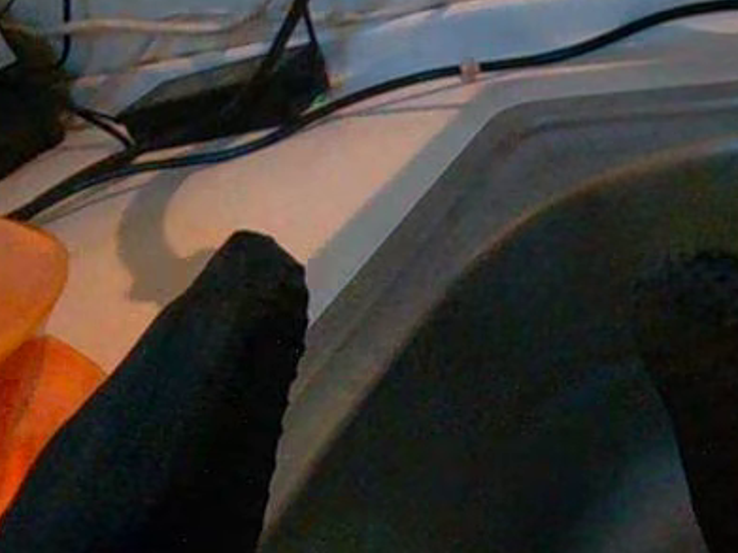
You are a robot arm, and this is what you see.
the spot at x=23, y=161 camera depth: 59.0 cm
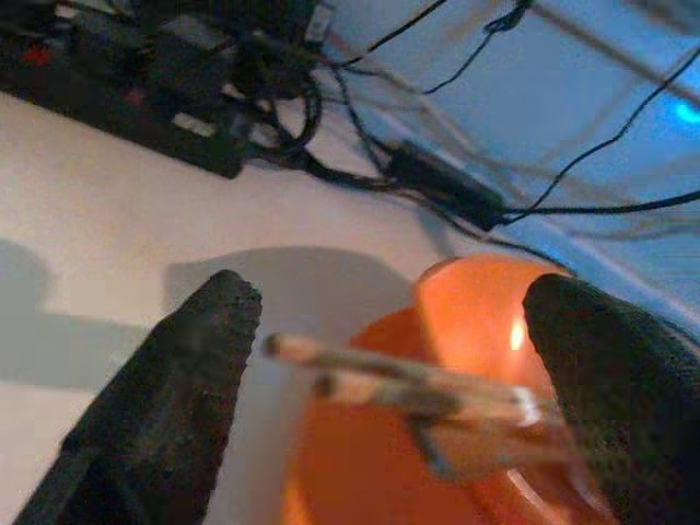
the spot at x=438, y=104 camera depth: 48.6 cm
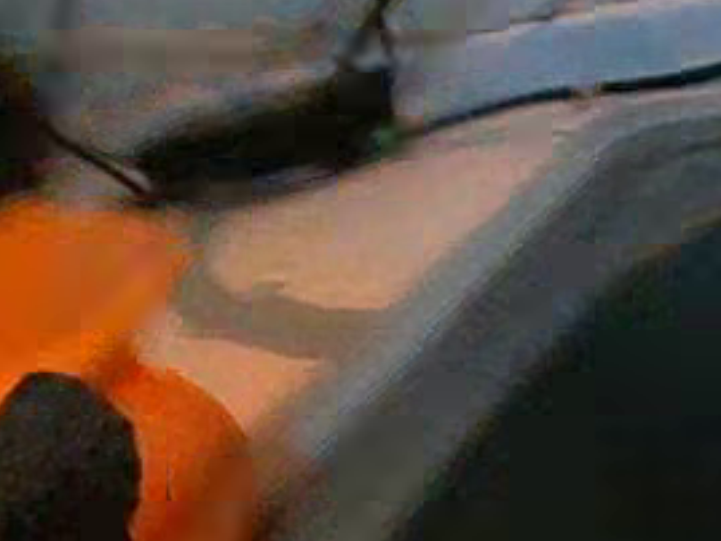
the spot at x=328, y=194 camera depth: 48.8 cm
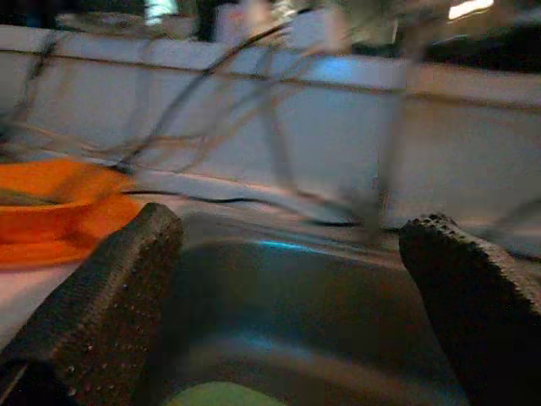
the spot at x=461, y=369 camera depth: 7.3 cm
